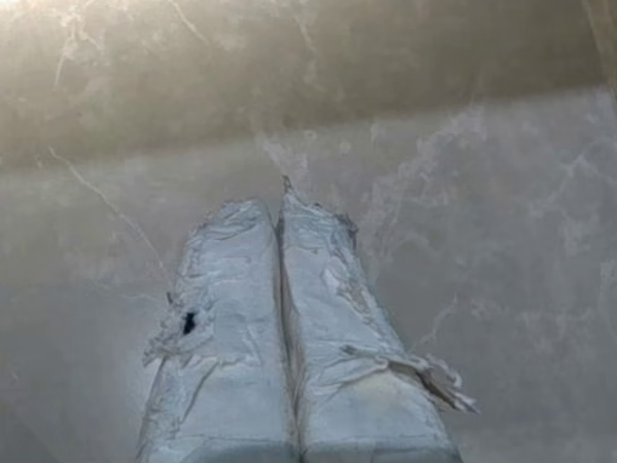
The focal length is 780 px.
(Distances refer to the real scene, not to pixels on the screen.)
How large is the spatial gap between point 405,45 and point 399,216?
0.558ft

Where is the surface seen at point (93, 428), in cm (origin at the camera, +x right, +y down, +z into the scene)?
(-17.6, 16.1, 60.8)

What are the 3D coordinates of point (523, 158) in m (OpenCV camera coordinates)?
(0.184, -0.063, 0.714)

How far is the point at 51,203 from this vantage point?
0.668 metres

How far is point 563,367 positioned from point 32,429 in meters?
0.435

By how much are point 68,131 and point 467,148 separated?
358 millimetres

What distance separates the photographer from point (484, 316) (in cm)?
66.2

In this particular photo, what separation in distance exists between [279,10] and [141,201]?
230 millimetres

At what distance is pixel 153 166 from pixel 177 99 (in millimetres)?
69

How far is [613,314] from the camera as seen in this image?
0.667 meters

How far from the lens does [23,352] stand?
623 millimetres

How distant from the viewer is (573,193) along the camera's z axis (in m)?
0.705

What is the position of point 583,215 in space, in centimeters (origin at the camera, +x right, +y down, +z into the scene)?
(23.1, -1.3, 69.9)

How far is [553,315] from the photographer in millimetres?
665

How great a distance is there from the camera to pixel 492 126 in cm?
72.2

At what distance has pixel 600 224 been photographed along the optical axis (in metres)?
0.697

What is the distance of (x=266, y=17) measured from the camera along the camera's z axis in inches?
29.30

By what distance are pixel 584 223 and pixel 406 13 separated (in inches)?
9.92
